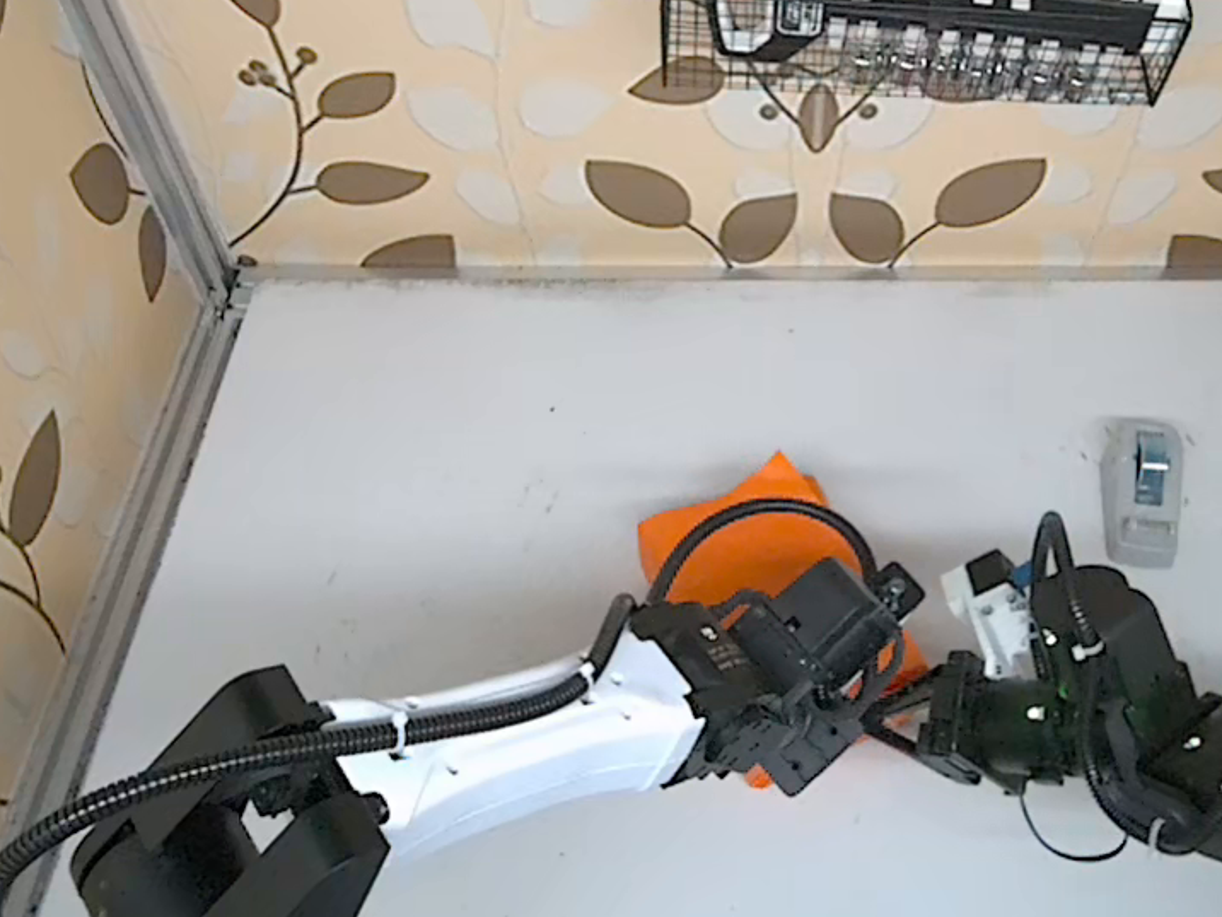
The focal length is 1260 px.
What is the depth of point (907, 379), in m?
1.184
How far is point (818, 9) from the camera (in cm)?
87.0
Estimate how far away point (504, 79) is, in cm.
109.2
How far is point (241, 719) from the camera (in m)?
0.472
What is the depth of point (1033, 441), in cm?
109.2
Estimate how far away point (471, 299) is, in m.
1.218
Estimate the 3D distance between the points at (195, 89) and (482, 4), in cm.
28.6
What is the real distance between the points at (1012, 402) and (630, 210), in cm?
40.3
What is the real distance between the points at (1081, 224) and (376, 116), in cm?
66.5
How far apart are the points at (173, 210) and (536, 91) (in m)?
0.380
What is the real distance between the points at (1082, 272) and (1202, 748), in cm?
68.1
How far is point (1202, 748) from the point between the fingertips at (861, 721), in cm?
25.1
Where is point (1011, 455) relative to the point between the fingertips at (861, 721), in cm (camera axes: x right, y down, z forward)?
15.3, -17.1, 23.4
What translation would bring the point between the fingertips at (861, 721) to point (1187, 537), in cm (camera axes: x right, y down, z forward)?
28.2, -10.7, 17.0
